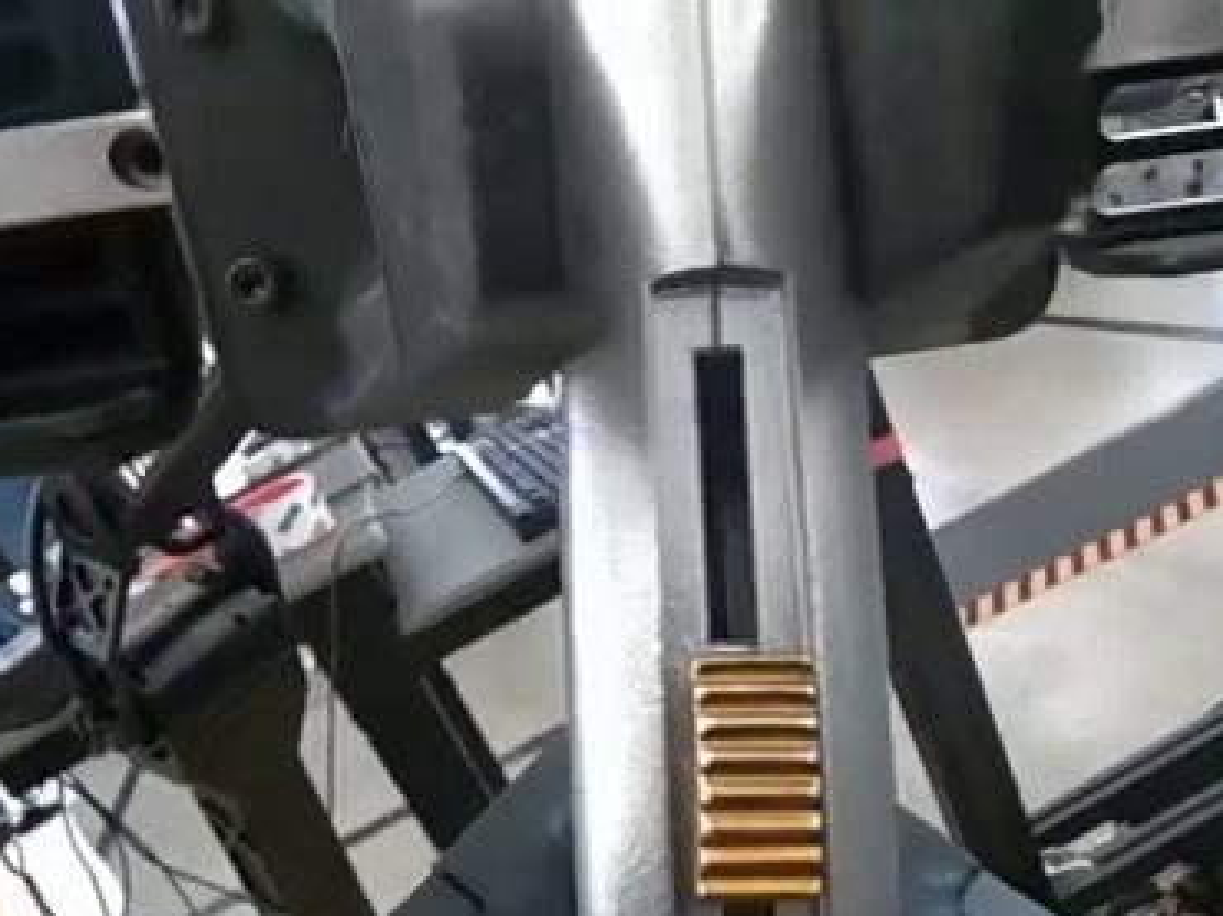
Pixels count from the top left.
<question>Next: overall length of the gold slider. A rough figure will do.</question>
<answer>close to 14 millimeters</answer>
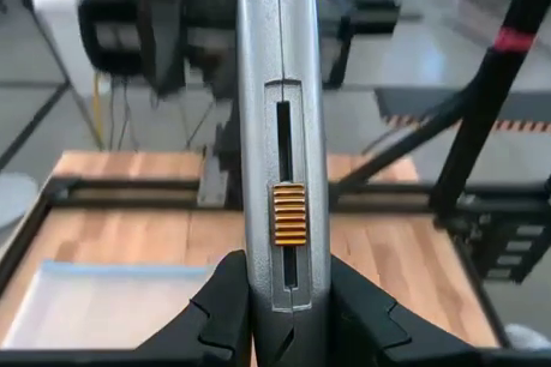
<question>Next: overall length of the orange ribbed slider. A rough figure will do.</question>
<answer>close to 13 millimeters</answer>
